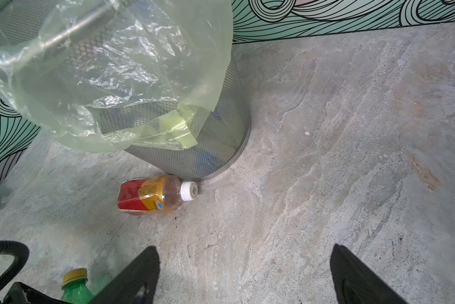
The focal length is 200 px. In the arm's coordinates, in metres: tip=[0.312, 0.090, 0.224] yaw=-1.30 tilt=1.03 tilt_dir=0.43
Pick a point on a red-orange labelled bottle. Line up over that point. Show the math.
Red-orange labelled bottle: at (153, 194)
Where the gripper would land: (279, 268)
Offset right in the image: about -0.193 m
Offset up in the image: about 0.096 m
Image right, in the arm's axes = (cos(yaw), sin(yaw)) = (cos(-1.30), sin(-1.30)) = (0.267, -0.964)
Image up, in the arm's axes = (-sin(yaw), cos(yaw)) = (0.964, 0.267)
Move = offset right * image right + offset up * image up = -0.193 * (0.267, -0.964) + 0.096 * (0.964, 0.267) = (0.041, 0.212) m
Target = tip + move = (0.312, 0.090) + (0.041, 0.212) = (0.353, 0.302) m
Length of the move = sqrt(0.041^2 + 0.212^2) = 0.216 m
Already lined up (within 0.02 m)? 0.216 >= 0.02, so no
